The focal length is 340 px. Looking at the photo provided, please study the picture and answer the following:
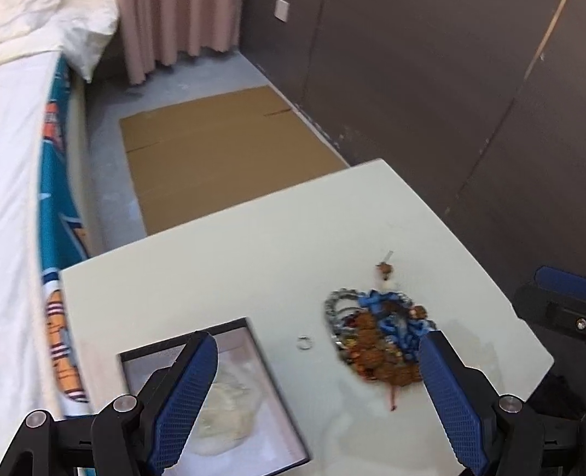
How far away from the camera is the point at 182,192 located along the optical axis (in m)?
0.98

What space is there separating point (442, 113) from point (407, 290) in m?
0.59

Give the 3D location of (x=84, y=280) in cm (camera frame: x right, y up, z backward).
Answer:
(-21.7, -4.3, -29.9)

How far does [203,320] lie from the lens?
11.73 inches

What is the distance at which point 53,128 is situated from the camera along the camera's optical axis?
18.71 inches

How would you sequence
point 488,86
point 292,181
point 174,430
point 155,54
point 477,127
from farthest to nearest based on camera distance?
point 155,54 > point 292,181 > point 477,127 > point 488,86 > point 174,430

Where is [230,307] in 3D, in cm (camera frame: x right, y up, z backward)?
(-6.0, -6.5, -30.9)

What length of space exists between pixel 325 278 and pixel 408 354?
0.377 ft

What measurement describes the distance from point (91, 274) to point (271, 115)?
1118 millimetres

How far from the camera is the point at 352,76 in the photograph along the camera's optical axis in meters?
0.97

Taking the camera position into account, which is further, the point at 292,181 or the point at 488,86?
the point at 292,181

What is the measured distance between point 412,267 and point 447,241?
0.07 meters

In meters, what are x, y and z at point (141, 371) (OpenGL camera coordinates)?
(-0.118, -0.102, -0.227)

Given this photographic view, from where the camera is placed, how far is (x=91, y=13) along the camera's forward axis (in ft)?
2.89

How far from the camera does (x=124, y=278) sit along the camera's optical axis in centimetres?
31.0

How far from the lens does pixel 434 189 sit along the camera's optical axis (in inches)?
33.28

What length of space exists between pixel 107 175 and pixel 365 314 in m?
1.02

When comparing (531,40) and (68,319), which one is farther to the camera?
(531,40)

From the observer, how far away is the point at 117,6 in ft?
3.06

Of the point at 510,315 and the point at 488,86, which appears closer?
the point at 510,315

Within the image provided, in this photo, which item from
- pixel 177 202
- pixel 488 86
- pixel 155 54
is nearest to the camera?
pixel 488 86

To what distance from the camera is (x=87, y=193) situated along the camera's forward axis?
0.69 metres

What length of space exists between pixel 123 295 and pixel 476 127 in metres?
0.75
